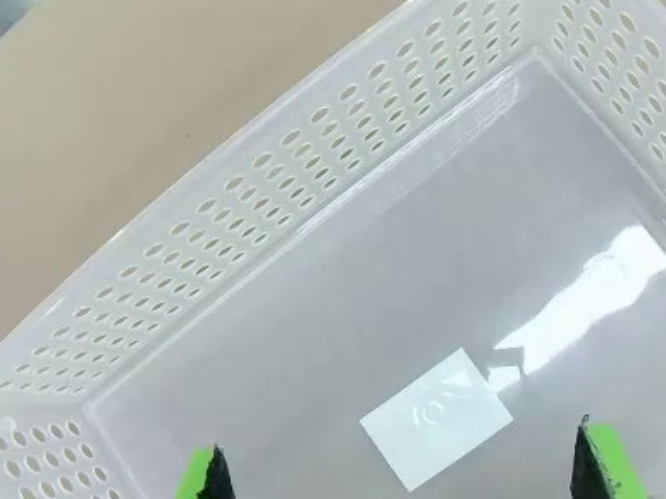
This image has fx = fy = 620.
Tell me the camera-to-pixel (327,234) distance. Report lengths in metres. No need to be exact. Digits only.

0.26

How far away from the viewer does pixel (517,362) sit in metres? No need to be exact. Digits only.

0.23

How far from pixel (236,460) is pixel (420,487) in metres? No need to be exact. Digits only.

0.08

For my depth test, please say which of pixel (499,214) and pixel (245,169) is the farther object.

pixel (499,214)

